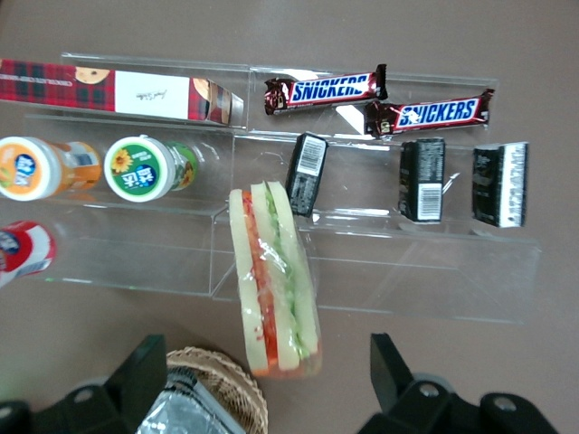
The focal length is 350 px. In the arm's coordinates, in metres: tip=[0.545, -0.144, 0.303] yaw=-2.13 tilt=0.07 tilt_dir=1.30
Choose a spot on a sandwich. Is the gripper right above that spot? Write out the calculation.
Sandwich: at (273, 282)
Going straight down, the gripper lands at: (289, 272)
Gap right in the picture ~ -0.011 m
Gap up in the picture ~ -0.006 m
Picture right, in the arm's axes = (cos(yaw), sin(yaw)) = (cos(-2.13), sin(-2.13)) = (-0.531, -0.848)
Picture up, in the arm's axes = (-sin(yaw), cos(yaw)) = (0.848, -0.531)
Move = gap right * picture right + gap up * picture up = -0.011 * (-0.531, -0.848) + (-0.006) * (0.848, -0.531) = (0.001, 0.013) m
Target = tip + move = (0.545, -0.144) + (0.001, 0.013) = (0.546, -0.131) m
Length of the move = sqrt(0.001**2 + 0.013**2) = 0.013 m
Lined up (within 0.02 m)? 0.013 < 0.02, so yes
